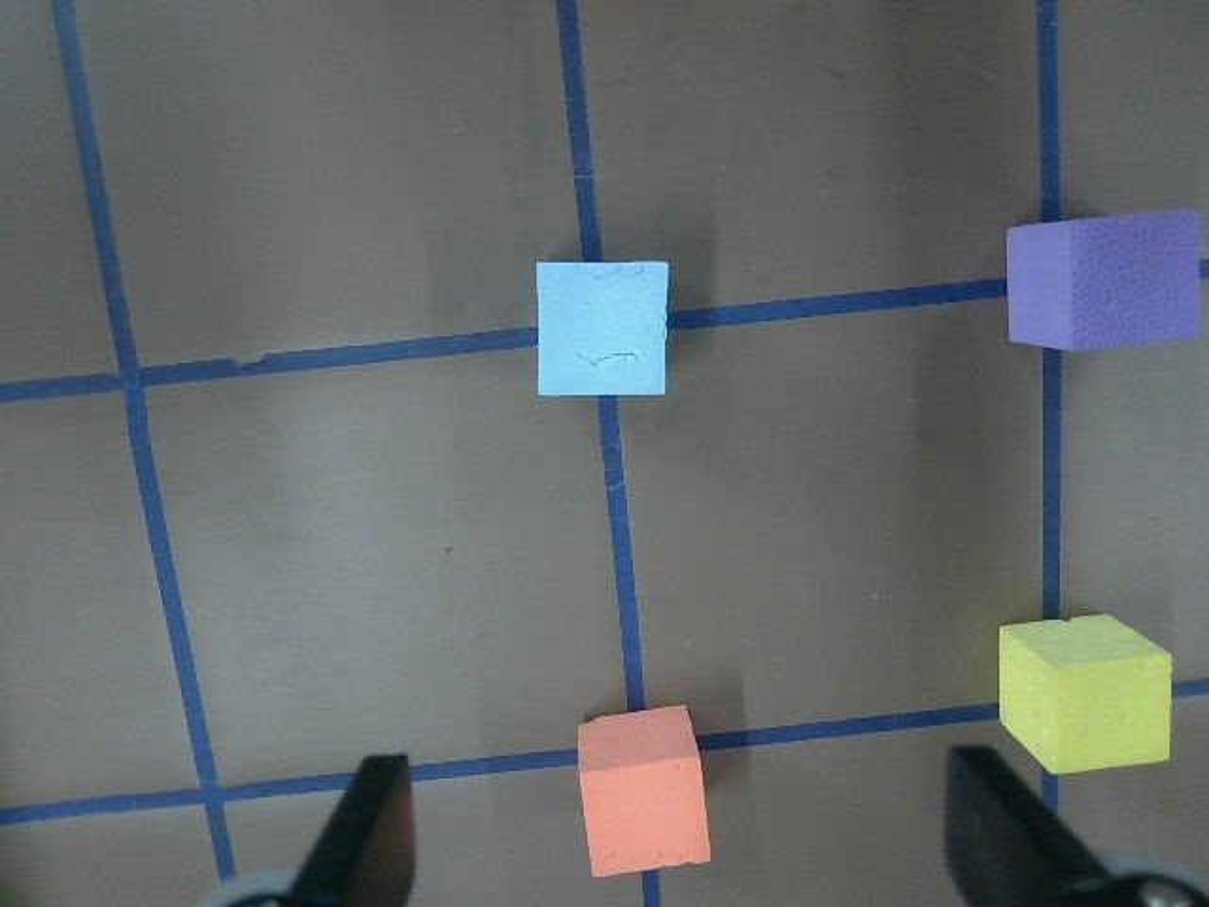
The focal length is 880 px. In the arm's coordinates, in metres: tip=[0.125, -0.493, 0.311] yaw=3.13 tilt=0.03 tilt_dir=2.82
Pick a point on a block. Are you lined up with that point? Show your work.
Block: pixel (1098, 282)
Going straight down, the gripper lands at: (616, 495)
Offset right in the picture: about 0.212 m
Offset up in the picture: about 0.101 m
Picture right, in the arm's axes = (cos(yaw), sin(yaw)) = (cos(3.13), sin(3.13)) = (-1.000, 0.012)
Picture up, in the arm's axes = (-sin(yaw), cos(yaw)) = (-0.012, -1.000)
Move = offset right * picture right + offset up * picture up = 0.212 * (-1.000, 0.012) + 0.101 * (-0.012, -1.000) = (-0.213, -0.098) m
Goal = tip + move = (0.125, -0.493) + (-0.213, -0.098) = (-0.088, -0.591) m
Distance to move = sqrt((-0.213)^2 + (-0.098)^2) = 0.234 m
Lined up (within 0.02 m)? 0.234 >= 0.02, so no
